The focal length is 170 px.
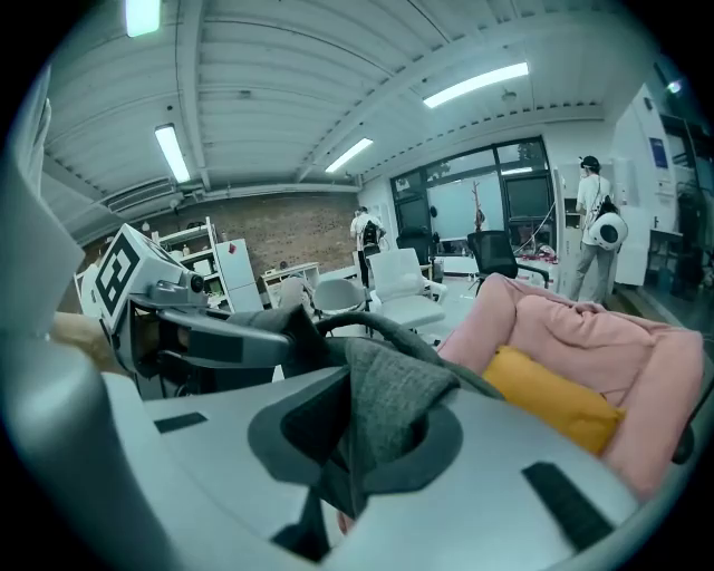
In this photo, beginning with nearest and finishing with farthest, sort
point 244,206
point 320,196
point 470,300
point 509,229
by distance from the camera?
point 470,300 < point 509,229 < point 244,206 < point 320,196

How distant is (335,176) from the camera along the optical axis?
406.2 centimetres

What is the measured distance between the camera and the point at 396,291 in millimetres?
1562

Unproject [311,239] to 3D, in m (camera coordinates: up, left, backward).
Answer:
(1.147, 1.246, -4.150)

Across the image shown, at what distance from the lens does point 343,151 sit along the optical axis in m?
2.906

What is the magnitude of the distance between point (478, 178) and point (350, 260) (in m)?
3.816

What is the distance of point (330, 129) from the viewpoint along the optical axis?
213.2 centimetres

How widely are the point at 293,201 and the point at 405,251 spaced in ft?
11.306

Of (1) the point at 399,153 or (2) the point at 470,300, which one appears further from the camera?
(1) the point at 399,153

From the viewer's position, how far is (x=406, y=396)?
8.2 centimetres

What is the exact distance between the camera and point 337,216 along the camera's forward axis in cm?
456.9

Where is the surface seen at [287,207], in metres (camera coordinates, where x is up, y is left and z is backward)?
(1.819, 1.751, -3.654)

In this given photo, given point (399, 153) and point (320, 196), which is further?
point (320, 196)

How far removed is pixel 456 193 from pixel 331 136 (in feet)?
9.041

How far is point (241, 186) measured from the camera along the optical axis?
2.915 metres

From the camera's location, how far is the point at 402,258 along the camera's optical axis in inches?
61.34

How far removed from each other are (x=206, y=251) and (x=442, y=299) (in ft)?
11.430

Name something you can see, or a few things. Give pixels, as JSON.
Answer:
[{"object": "pink seat", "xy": [580, 329]}, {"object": "grey backpack", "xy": [385, 403]}]
